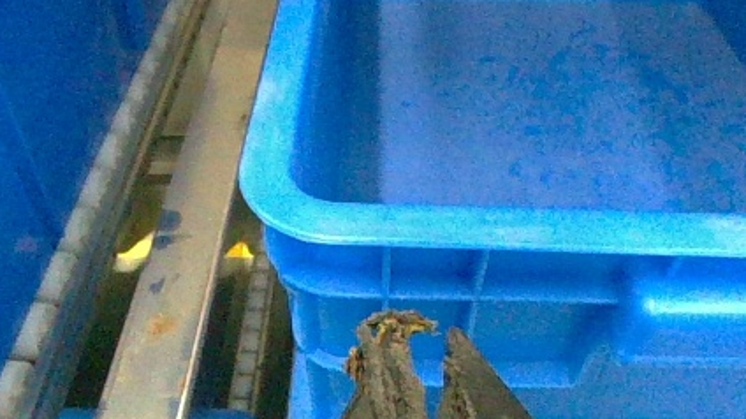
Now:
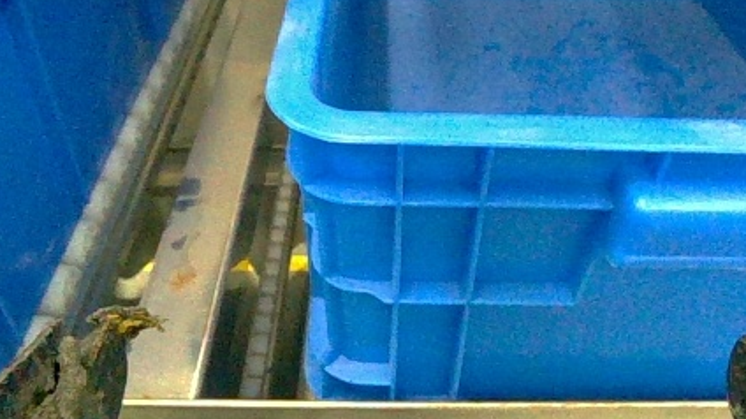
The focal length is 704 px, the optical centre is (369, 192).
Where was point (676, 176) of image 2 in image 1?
[688, 274]
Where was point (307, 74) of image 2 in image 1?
[284, 152]
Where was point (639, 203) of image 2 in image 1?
[647, 304]
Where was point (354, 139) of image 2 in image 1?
[335, 240]
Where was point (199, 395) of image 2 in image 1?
out of view
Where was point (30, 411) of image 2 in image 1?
on the gripper
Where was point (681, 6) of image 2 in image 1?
[686, 12]
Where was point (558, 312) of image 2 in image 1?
[556, 392]
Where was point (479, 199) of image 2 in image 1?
[473, 293]
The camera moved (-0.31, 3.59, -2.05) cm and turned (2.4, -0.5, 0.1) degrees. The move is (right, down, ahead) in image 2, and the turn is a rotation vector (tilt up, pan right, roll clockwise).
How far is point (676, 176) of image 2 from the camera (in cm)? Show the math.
In image 1: (688, 274)
Lens distortion: small
With the camera's turn undone = (688, 274) rotated by (-2.4, 0.5, -0.1) degrees = (697, 304)
Shift in y = 304 - 176 = 128 px
Pixels from centre = 304 - 192 = 112 px
Depth = (focal length · move down - pixels from centre · move ahead) / shift = (704 · 3.59 - 112 · (-2.05)) / 128 = (2527.36 - (-229.6)) / 128 = 2756.96 / 128 = 21.5 cm
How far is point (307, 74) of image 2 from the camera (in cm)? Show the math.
In image 1: (284, 152)
Lens distortion: small
With the camera's turn undone = (284, 152) rotated by (-2.4, 0.5, -0.1) degrees = (290, 182)
Shift in y = 182 - 74 = 108 px
Pixels from centre = 182 - 192 = -10 px
Depth = (focal length · move down - pixels from centre · move ahead) / shift = (704 · 3.59 - (-10) · (-2.05)) / 108 = (2527.36 - 20.5) / 108 = 2506.86 / 108 = 23.2 cm
